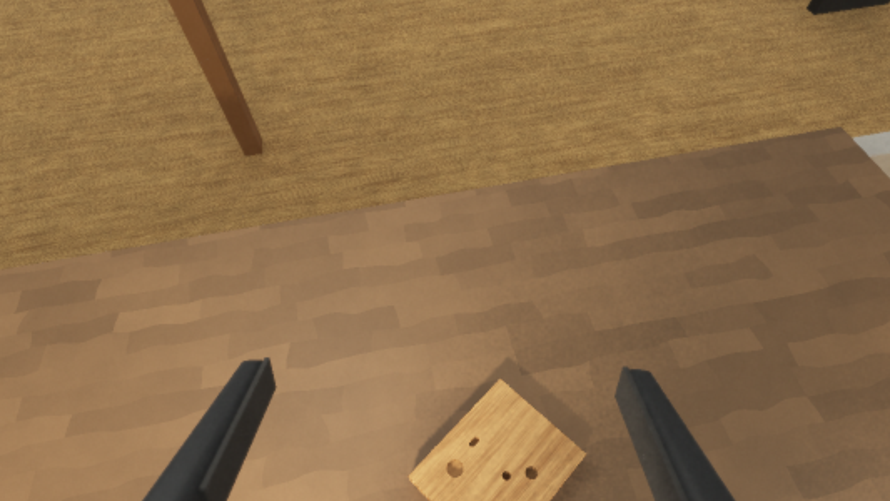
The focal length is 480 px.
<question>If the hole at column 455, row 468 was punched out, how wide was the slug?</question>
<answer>1.4 centimetres.</answer>
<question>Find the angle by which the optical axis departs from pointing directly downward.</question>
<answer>35 degrees.</answer>
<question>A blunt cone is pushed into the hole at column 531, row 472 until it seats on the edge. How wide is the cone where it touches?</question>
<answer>1.0 centimetres.</answer>
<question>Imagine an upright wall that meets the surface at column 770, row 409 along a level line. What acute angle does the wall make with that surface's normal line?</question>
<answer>0 degrees.</answer>
